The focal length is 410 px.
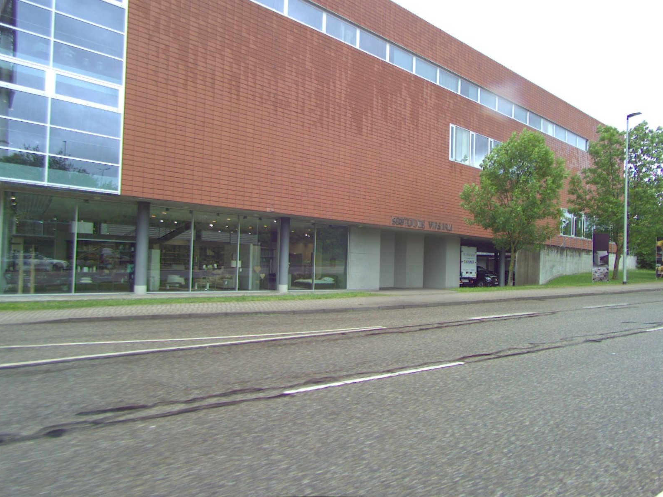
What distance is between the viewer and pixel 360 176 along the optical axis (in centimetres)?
2437

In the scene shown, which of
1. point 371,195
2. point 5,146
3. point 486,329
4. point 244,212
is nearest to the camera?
point 486,329

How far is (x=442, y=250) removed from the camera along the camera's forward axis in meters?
32.5

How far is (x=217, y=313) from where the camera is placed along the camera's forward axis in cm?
1165

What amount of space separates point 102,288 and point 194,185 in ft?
19.7

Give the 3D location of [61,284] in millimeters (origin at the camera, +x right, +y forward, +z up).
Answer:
(-11685, 17323, -1502)

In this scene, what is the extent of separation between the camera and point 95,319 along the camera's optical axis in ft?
33.7

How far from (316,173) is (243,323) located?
13.9m

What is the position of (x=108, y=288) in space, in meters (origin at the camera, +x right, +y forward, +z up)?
(-9.97, 17.94, -1.72)

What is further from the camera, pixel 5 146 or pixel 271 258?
pixel 271 258

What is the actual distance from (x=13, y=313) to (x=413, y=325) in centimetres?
1067

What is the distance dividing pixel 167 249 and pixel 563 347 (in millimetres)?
29380

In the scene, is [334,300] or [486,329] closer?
[486,329]

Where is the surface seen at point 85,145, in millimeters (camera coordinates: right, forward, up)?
(-10337, 16886, 4159)

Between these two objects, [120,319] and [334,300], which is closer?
[120,319]

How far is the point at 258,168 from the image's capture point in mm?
20143

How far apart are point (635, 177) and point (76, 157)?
105 ft

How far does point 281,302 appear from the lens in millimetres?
13262

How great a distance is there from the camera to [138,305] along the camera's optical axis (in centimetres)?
1221

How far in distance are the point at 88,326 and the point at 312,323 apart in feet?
16.8

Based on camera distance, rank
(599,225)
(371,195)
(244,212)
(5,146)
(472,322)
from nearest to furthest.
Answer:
1. (472,322)
2. (5,146)
3. (244,212)
4. (371,195)
5. (599,225)

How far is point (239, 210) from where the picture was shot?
21504 mm

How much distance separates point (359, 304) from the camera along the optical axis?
44.0 ft
